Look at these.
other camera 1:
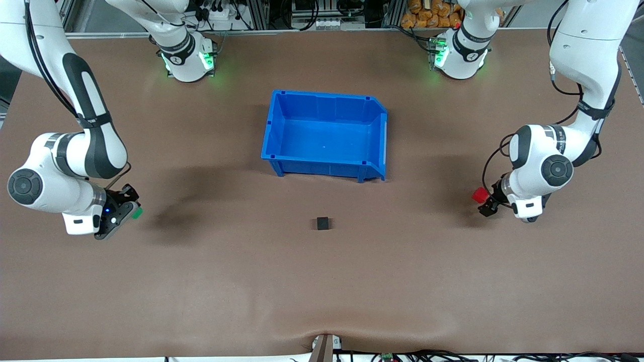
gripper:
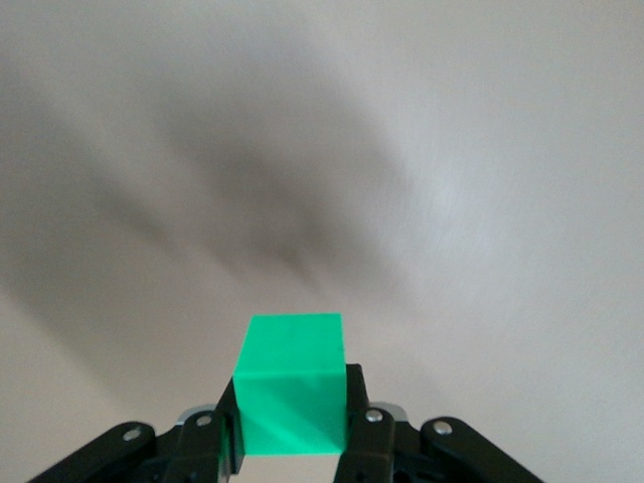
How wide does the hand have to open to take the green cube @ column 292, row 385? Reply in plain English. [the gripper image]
That'd be about 1.4 inches.
